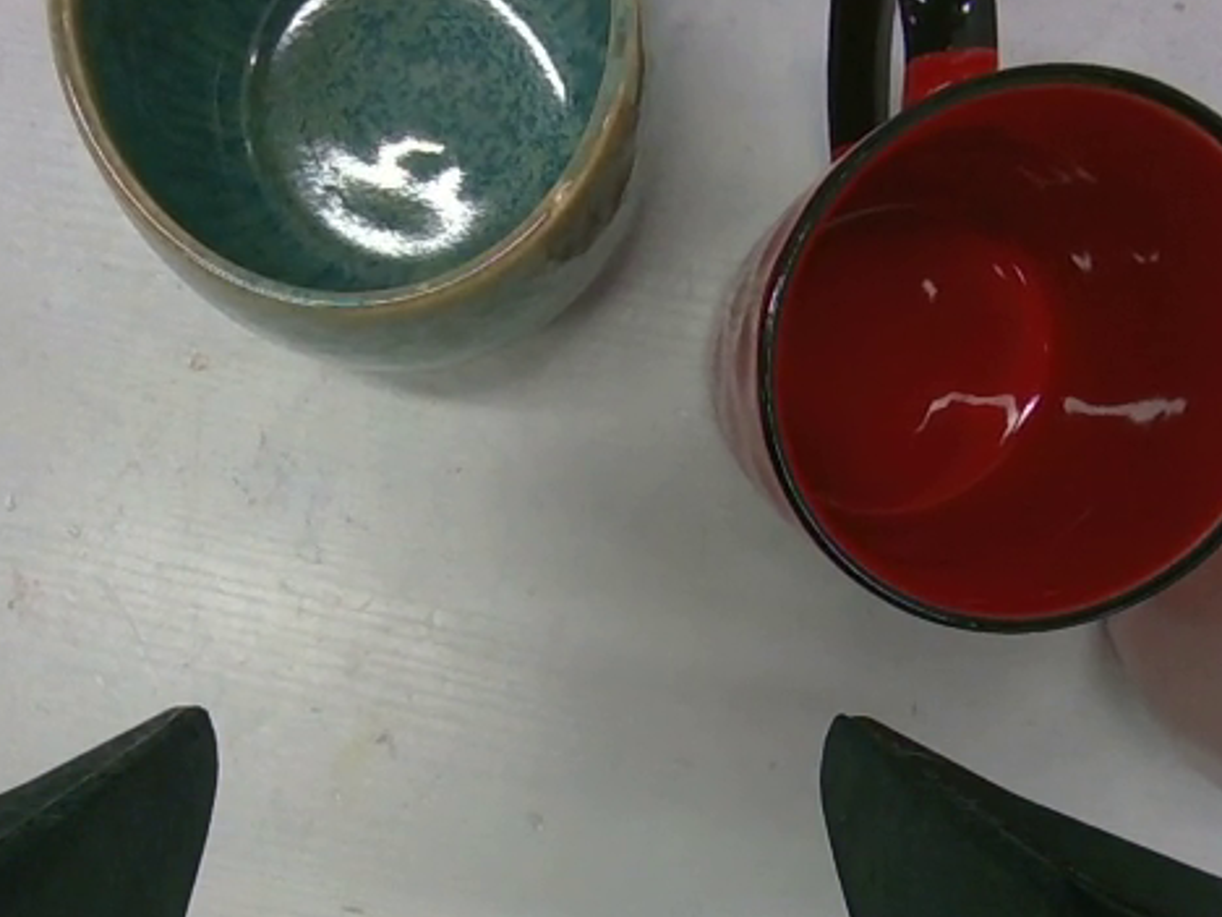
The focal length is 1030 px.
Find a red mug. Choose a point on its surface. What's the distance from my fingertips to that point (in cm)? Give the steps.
Where the fingertips would meet: pixel (517, 732), depth ≈ 14.9 cm
Red mug: pixel (1017, 356), depth ≈ 23.7 cm
Forward = object depth − fingertip depth = 23.7 − 14.9 = 8.8 cm
Right of the fingertips ≈ 11.4 cm
Down from the fingertips ≈ -7.6 cm
Total distance = √(forward² + right² + down²) = √(8.8² + 11.4² + (-7.6)²) = 16.3 cm
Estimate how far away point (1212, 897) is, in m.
0.08
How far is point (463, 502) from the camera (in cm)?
25.5
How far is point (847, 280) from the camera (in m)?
0.23
